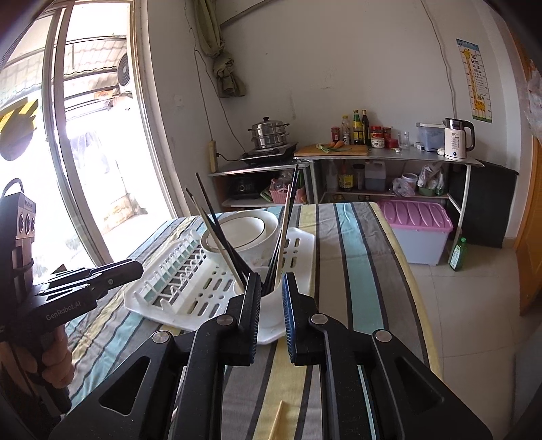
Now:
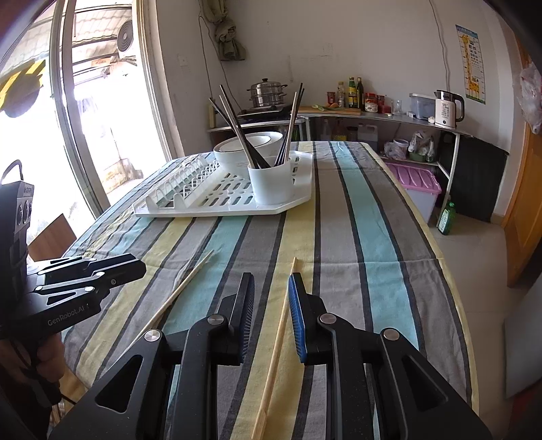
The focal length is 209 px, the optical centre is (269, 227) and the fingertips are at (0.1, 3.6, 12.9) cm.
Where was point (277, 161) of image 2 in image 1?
[269, 273]
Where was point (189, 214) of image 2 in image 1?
[176, 326]
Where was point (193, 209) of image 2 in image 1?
[181, 317]
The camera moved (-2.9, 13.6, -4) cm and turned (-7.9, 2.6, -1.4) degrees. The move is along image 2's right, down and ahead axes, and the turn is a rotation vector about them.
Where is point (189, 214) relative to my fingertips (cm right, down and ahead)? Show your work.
In image 1: (176, 326)
Lens distortion: too large to triangulate
Depth by eye ≈ 33.4 cm
Right of the camera ≈ -13.5 cm
Down from the camera ≈ -2.1 cm
From the fingertips = (right, down, depth) - fingertips = (-13.5, -2.1, 33.4) - (0.1, 3.6, 12.9) = (-13.6, -5.7, 20.5) cm
Between the fingers? no
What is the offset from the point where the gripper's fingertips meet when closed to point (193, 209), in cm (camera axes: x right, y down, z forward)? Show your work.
In image 1: (181, 317)
Lens distortion: too large to triangulate
Depth by eye ≈ 35.2 cm
Right of the camera ≈ -13.5 cm
Down from the camera ≈ -3.1 cm
From the fingertips = (right, down, depth) - fingertips = (-13.5, -3.1, 35.2) - (0.1, 3.6, 12.9) = (-13.6, -6.7, 22.3) cm
Between the fingers? no
